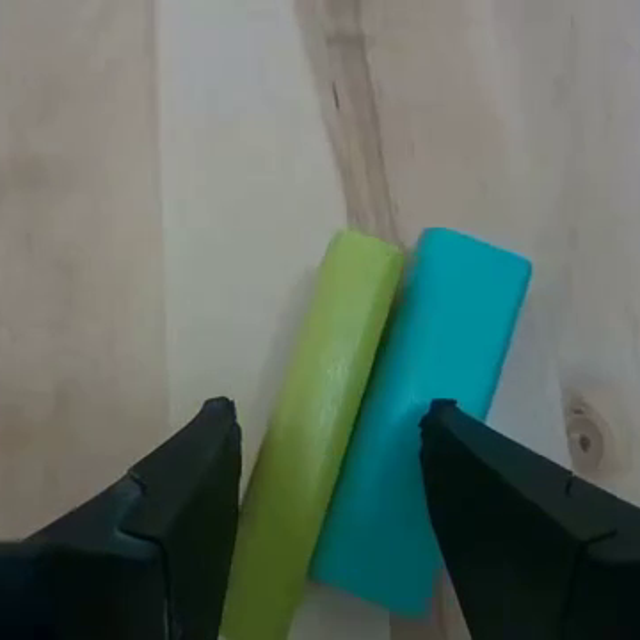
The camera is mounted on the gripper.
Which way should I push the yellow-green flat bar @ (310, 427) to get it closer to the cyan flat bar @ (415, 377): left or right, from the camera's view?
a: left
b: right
b
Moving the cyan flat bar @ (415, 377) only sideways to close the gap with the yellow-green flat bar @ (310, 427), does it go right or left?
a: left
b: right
a
